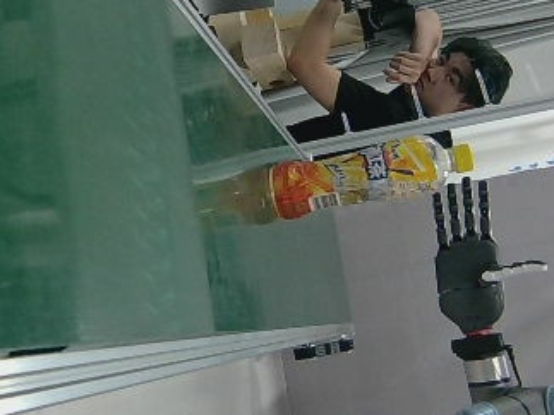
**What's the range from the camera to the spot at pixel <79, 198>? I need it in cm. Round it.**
It's about 34 cm away.

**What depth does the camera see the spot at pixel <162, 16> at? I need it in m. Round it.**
0.55 m or so.

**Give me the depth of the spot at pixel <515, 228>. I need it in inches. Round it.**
Somewhere near 70 in.

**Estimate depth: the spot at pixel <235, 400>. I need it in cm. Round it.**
About 136 cm.

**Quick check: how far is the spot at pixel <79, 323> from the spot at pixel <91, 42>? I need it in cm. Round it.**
It comes to 15 cm.

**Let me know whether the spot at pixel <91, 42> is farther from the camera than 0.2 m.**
yes

